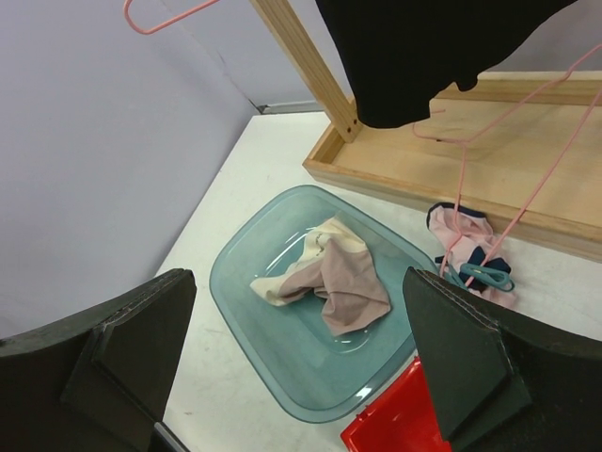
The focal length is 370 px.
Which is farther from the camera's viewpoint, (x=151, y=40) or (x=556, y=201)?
(x=151, y=40)

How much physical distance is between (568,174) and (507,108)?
157 mm

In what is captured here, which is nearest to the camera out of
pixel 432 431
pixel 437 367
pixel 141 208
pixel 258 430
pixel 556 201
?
pixel 437 367

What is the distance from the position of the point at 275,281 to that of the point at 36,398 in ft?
1.688

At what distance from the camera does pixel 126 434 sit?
0.090 m

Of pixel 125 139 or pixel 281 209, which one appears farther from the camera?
pixel 125 139

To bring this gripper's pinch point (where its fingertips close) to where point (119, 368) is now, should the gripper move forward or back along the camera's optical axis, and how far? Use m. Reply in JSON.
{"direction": "back", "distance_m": 0.063}

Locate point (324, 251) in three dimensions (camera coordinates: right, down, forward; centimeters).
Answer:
(4.2, 4.4, 60.1)

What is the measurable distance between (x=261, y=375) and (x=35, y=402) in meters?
0.434

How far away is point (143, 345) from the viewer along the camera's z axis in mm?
99

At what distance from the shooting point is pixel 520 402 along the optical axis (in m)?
0.070

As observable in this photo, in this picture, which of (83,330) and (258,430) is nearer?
(83,330)

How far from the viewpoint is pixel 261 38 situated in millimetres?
781

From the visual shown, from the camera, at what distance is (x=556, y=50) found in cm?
51.6

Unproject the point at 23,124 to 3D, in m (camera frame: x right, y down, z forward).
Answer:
(-0.495, -0.180, 0.659)

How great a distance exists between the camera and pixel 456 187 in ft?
1.801

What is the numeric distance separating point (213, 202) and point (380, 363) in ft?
1.866

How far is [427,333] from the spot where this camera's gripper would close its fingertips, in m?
0.056

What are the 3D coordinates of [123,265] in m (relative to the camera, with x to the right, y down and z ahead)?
(-0.392, 0.090, 0.825)

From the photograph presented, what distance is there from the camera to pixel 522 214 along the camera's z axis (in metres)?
0.431

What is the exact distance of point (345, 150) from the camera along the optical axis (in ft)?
2.384

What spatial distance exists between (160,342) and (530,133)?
23.08 inches

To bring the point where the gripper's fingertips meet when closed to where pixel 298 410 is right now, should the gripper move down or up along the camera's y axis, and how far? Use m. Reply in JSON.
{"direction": "down", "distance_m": 0.189}

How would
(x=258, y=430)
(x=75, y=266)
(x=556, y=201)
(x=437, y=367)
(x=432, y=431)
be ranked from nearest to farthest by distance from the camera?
1. (x=437, y=367)
2. (x=432, y=431)
3. (x=556, y=201)
4. (x=258, y=430)
5. (x=75, y=266)

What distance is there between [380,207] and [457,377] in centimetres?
52.9

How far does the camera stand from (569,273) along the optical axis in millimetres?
419

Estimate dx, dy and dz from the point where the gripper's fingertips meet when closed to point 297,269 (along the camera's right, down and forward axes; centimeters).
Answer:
(0.1, 5.0, 41.7)
